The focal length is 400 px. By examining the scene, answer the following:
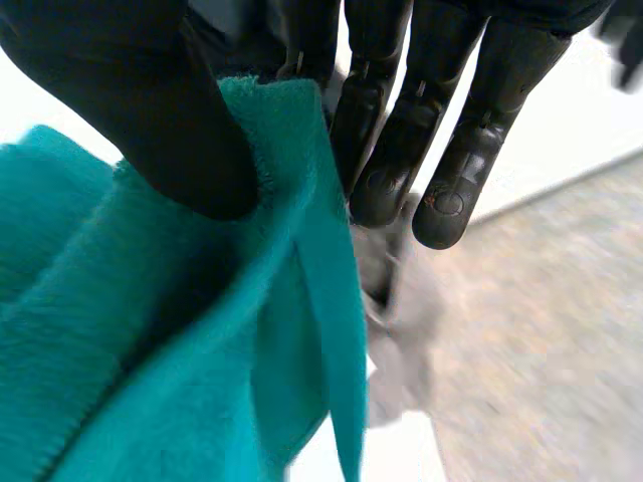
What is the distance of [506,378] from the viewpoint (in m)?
0.60

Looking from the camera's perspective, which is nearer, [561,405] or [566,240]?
[561,405]

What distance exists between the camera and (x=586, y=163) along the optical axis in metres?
0.74

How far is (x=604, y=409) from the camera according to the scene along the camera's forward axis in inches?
20.39

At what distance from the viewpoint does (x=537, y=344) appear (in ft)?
2.00

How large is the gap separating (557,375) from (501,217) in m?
0.33

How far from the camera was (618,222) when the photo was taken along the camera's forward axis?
0.67m

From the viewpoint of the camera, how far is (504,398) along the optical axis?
1.927 feet

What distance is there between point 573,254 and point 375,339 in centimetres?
48.9

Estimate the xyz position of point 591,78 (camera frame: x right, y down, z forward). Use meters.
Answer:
(0.440, -0.256, 0.631)

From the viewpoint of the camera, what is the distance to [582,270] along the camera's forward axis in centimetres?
64.7

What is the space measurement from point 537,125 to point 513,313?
0.33m

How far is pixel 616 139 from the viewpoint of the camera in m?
0.70

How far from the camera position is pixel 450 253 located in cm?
80.8

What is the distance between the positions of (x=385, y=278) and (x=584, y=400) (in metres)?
0.38

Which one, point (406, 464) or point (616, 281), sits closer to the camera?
point (406, 464)

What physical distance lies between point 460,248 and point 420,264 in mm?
430

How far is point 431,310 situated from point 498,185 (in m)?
0.46

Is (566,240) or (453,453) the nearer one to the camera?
(453,453)

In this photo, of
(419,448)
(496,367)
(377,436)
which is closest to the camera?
(377,436)

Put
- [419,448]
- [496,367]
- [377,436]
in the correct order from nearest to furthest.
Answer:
[377,436] < [419,448] < [496,367]

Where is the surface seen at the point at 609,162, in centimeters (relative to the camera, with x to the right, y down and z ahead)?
(54.7, -14.2, 73.6)

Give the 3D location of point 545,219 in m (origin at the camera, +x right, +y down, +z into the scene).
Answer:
(0.429, -0.035, 0.743)
